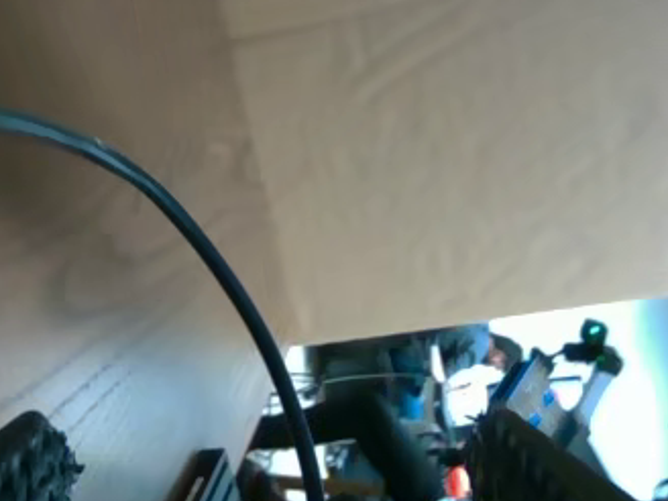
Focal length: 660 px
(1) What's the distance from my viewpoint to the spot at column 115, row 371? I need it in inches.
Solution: approximately 17.1 inches
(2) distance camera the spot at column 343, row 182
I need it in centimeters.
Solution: approximately 82.5 centimeters
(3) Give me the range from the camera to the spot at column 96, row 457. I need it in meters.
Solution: approximately 0.403 meters
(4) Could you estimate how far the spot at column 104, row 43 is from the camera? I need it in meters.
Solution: approximately 0.472 meters
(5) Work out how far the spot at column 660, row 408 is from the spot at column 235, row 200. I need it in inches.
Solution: approximately 127.0 inches
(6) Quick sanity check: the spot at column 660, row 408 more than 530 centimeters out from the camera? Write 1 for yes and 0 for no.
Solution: 0
